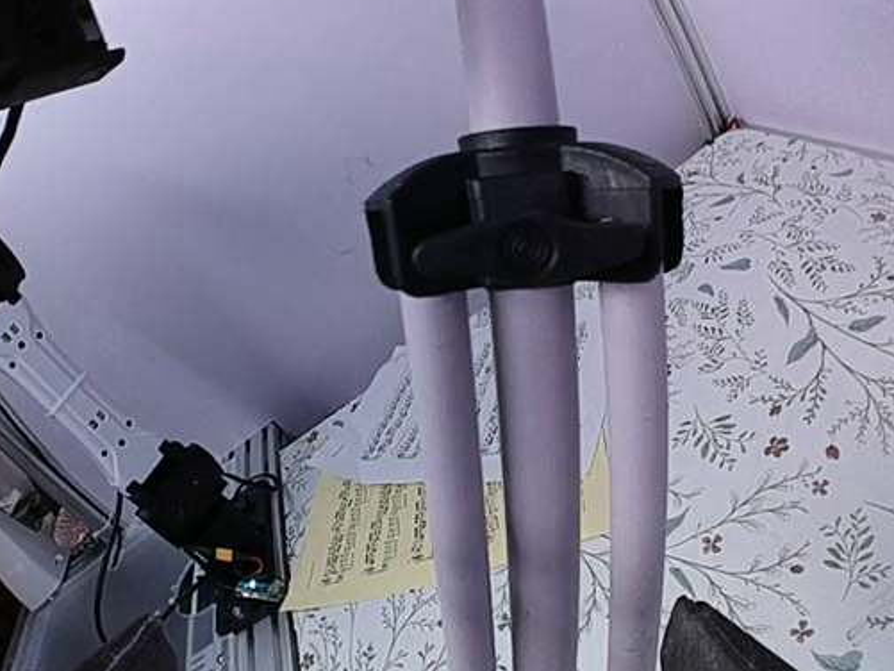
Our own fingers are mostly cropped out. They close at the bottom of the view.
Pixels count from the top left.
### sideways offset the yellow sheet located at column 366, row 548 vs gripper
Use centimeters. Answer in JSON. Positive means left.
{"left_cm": 4.0}

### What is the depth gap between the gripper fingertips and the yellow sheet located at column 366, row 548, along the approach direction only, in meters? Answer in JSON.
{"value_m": 0.311}

